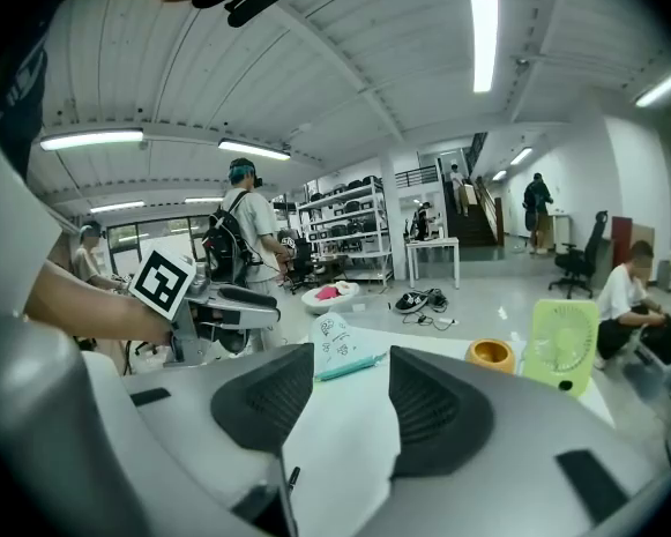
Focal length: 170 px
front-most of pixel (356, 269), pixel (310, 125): pixel (310, 125)
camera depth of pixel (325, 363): 1.2 ft
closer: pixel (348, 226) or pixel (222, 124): pixel (222, 124)
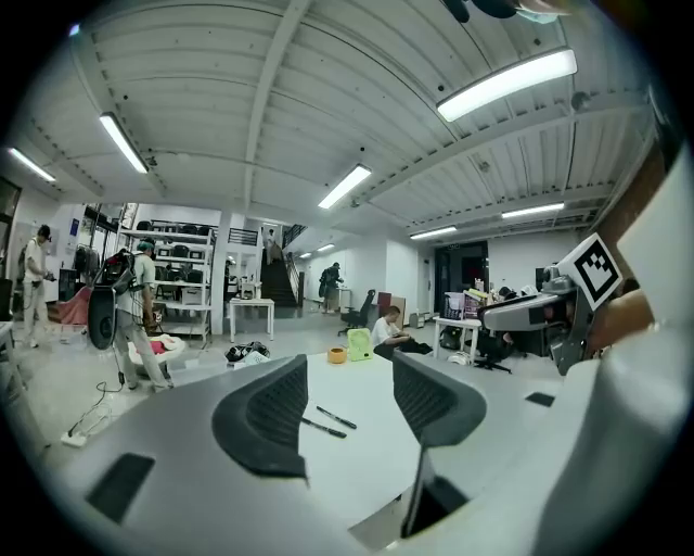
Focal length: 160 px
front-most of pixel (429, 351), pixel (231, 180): pixel (429, 351)
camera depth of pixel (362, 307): 12.1 ft
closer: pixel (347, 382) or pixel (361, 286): pixel (347, 382)
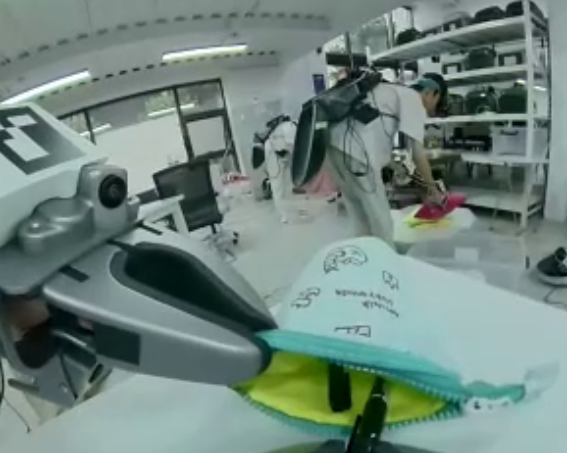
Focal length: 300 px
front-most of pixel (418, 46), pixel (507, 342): pixel (507, 342)
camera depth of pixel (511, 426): 0.4 ft
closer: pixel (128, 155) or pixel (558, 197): pixel (558, 197)
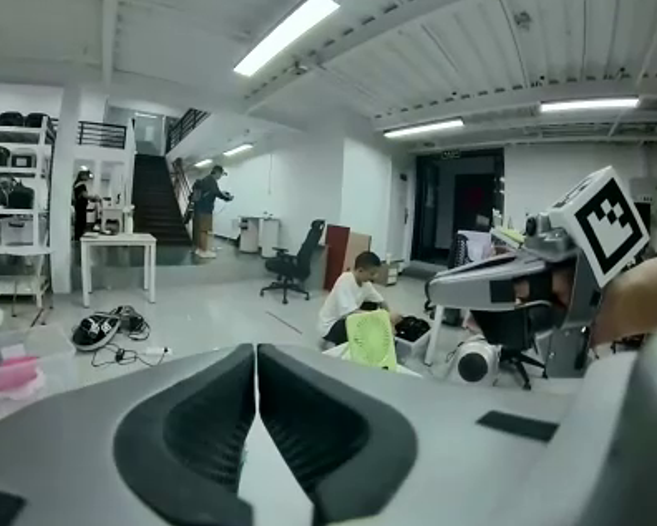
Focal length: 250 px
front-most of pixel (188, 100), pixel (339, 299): pixel (339, 299)
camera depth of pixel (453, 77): 8.3 ft
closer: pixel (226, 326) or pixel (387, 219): pixel (226, 326)
